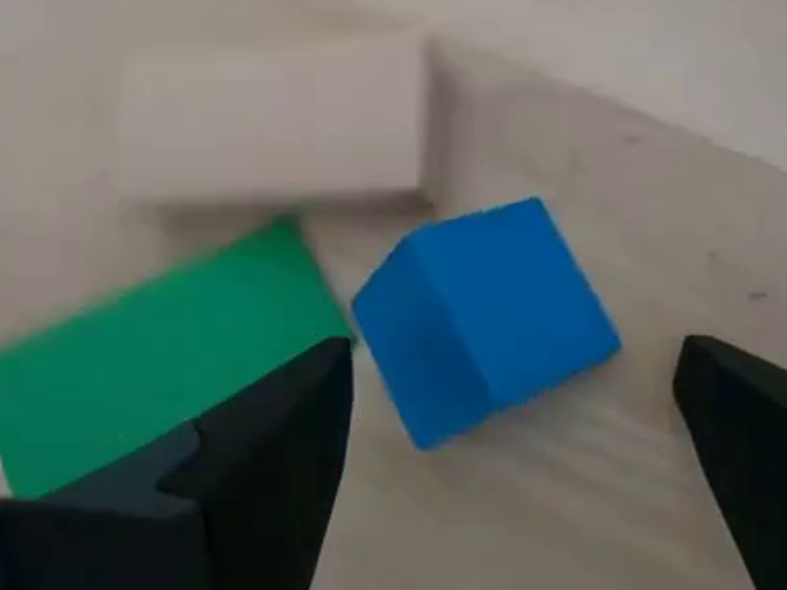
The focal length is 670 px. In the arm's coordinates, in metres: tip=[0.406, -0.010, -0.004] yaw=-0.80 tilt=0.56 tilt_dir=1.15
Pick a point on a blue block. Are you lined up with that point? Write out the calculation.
Blue block: pixel (483, 323)
Spot straight below the gripper: (517, 360)
Error right in the image ≈ -0.004 m
Error up in the image ≈ 0.006 m
Image right, in the arm's axes = (cos(yaw), sin(yaw)) = (cos(-0.80), sin(-0.80)) = (0.697, -0.717)
Image up, in the arm's axes = (-sin(yaw), cos(yaw)) = (0.717, 0.697)
Move = error right × image right + error up × image up = -0.004 × (0.697, -0.717) + 0.006 × (0.717, 0.697) = (0.002, 0.007) m
New position = tip + move = (0.406, -0.010) + (0.002, 0.007) = (0.408, -0.003) m
Distance to move = √(0.002² + 0.007²) = 0.007 m
Lined up (within 0.02 m)? 0.007 < 0.02, so yes
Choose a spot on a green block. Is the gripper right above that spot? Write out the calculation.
Green block: pixel (92, 386)
Spot straight below the gripper: (517, 360)
Error right in the image ≈ -0.069 m
Error up in the image ≈ -0.005 m
Image right, in the arm's axes = (cos(yaw), sin(yaw)) = (cos(-0.80), sin(-0.80)) = (0.697, -0.717)
Image up, in the arm's axes = (-sin(yaw), cos(yaw)) = (0.717, 0.697)
Move = error right × image right + error up × image up = -0.069 × (0.697, -0.717) + (-0.005) × (0.717, 0.697) = (-0.052, 0.046) m
New position = tip + move = (0.406, -0.010) + (-0.052, 0.046) = (0.354, 0.036) m
Distance to move = √((-0.052)² + 0.046²) = 0.069 m
Lined up (within 0.02 m)? 0.069 ≥ 0.02, so no
